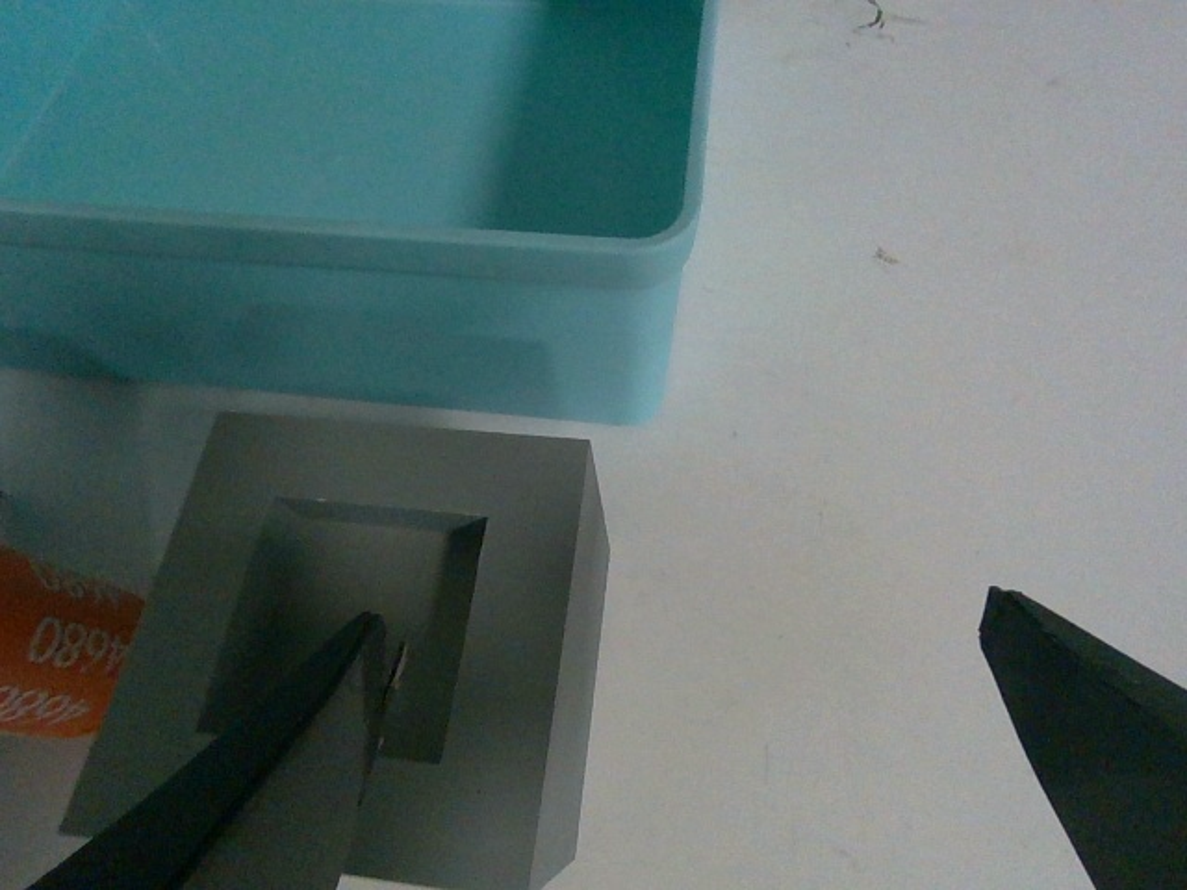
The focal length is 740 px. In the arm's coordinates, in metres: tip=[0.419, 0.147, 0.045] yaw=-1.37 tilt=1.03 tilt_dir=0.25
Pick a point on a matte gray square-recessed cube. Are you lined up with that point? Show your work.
Matte gray square-recessed cube: pixel (529, 596)
Spot straight below the gripper: (653, 747)
Gap right in the image ≈ -0.026 m
Gap up in the image ≈ 0.020 m
Image right, in the arm's axes = (cos(yaw), sin(yaw)) = (cos(-1.37), sin(-1.37)) = (0.199, -0.980)
Image up, in the arm's axes = (-sin(yaw), cos(yaw)) = (0.980, 0.199)
Move = gap right · image right + gap up · image up = -0.026 · (0.199, -0.980) + 0.020 · (0.980, 0.199) = (0.014, 0.029) m
Goal = tip + move = (0.419, 0.147) + (0.014, 0.029) = (0.433, 0.176) m
Length of the move = √(0.014² + 0.029²) = 0.032 m
Lined up (within 0.02 m)? 0.032 ≥ 0.02, so no
